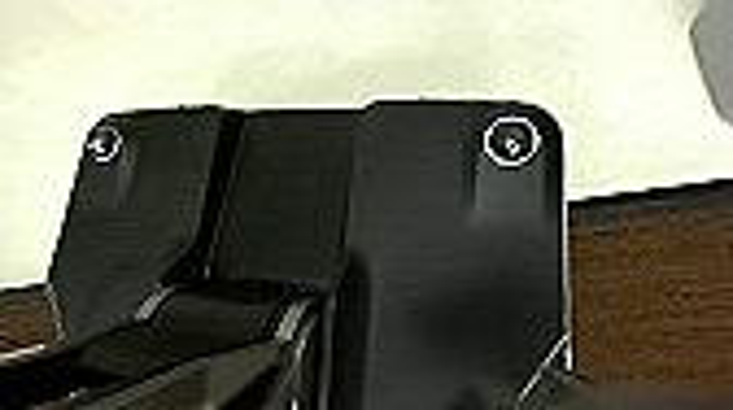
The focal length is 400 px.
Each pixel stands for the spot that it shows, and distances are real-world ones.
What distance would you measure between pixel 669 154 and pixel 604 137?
3.84 inches

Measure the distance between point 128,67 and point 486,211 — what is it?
0.91 m

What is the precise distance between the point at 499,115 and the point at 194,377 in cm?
37.0

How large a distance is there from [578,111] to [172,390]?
71.1cm

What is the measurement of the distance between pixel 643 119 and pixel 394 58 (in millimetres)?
446

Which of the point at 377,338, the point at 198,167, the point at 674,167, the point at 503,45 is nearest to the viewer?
the point at 377,338

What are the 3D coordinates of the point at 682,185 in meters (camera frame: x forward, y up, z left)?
(0.613, 0.030, -0.495)

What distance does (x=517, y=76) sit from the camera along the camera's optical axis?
0.72m

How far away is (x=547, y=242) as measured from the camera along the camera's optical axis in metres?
0.40

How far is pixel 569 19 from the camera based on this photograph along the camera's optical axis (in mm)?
706

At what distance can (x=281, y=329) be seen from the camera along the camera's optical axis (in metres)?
0.34

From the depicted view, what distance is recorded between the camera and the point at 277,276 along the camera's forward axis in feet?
1.55

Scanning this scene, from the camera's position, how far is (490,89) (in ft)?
2.38

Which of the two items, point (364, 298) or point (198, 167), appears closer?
point (364, 298)

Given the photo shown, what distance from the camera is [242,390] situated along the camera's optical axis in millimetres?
289

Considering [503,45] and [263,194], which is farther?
[503,45]

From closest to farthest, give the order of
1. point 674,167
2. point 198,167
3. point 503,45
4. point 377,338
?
point 377,338
point 198,167
point 674,167
point 503,45

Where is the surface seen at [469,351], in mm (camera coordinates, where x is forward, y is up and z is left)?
(387, -145, -102)

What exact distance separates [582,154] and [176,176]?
0.63 meters

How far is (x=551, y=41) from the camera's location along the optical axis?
70.8 cm

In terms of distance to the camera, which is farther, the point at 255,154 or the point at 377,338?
the point at 255,154

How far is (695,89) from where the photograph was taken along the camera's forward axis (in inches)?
25.10

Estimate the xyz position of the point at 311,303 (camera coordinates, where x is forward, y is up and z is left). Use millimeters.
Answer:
(380, -95, 51)
